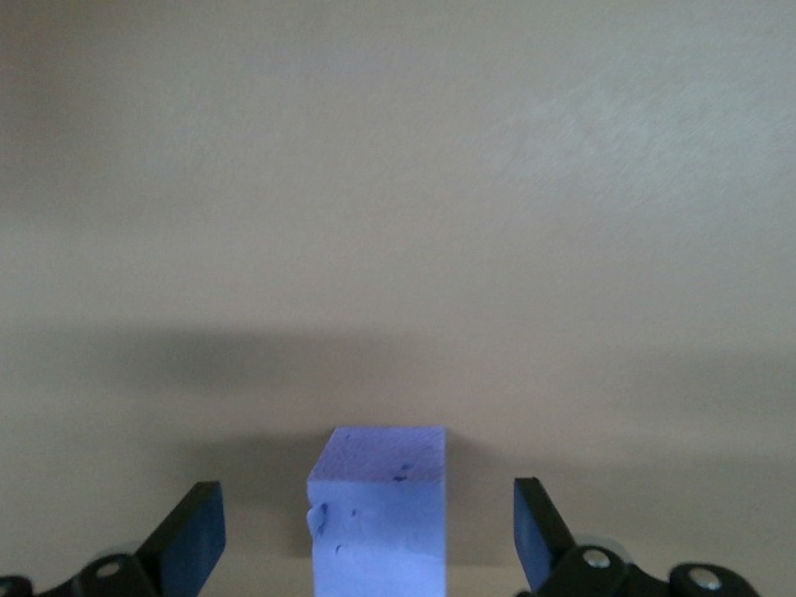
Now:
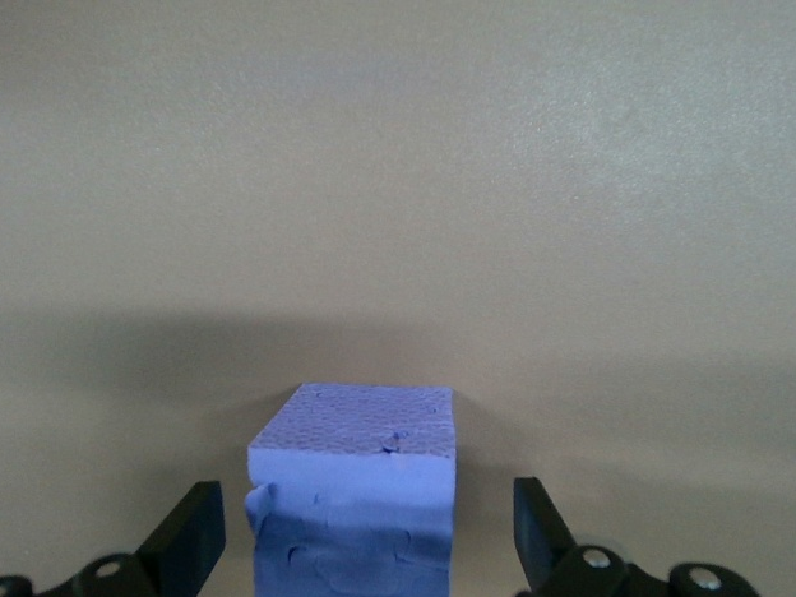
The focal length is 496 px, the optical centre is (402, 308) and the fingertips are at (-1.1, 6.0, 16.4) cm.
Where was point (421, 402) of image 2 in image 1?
[422, 440]
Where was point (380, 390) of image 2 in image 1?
[392, 431]
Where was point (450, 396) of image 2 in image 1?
[444, 433]
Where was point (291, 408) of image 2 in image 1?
[331, 448]
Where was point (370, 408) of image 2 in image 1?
[386, 447]
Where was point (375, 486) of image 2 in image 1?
[392, 502]
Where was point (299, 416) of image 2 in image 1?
[337, 454]
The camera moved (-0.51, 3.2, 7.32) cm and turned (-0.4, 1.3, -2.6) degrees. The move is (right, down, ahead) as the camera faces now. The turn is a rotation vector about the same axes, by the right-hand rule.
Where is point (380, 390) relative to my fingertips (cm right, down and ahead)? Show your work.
Same point in image 1: (392, 431)
Lens distortion: small
With the camera's turn undone = (392, 431) rotated by (0.4, -1.3, 2.6) degrees = (375, 427)
Parallax in y = 427 - 390 = 37 px
Pixels from centre = 427 - 308 = 119 px
Depth = (focal length · move down - pixels from centre · move ahead) / parallax = (496 · 3.2 - 119 · 7.32) / 37 = (1587.2 - 871.08) / 37 = 716.12 / 37 = 19.4 cm
Right of the camera = (x - centre x) · depth / focal length = (380 - 402) · 19.4 / 496 = -0.9 cm
Down from the camera = (y - centre y) · depth / focal length = (390 - 308) · 19.4 / 496 = 3.2 cm
From the fingertips = (right, down, depth) - fingertips = (-0.9, 3.2, 19.4) - (-1.1, 6.0, 16.4) = (0.2, -2.8, 3.0) cm
Would closing now pinch that exact spot? no
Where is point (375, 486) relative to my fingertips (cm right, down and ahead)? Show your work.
Same point in image 1: (392, 502)
Lens distortion: small, but the parallax is too slight for a reliable depth
Depth ≈ 12.7 cm
Right of the camera = (x - centre x) · depth / focal length = (375 - 402) · 12.7 / 496 = -0.7 cm
Down from the camera = (y - centre y) · depth / focal length = (486 - 308) · 12.7 / 496 = 4.6 cm
From the fingertips = (right, down, depth) - fingertips = (-0.7, 4.6, 12.7) - (-1.1, 6.0, 16.4) = (0.4, -1.4, -3.7) cm
Would closing now pinch that exact spot? maybe
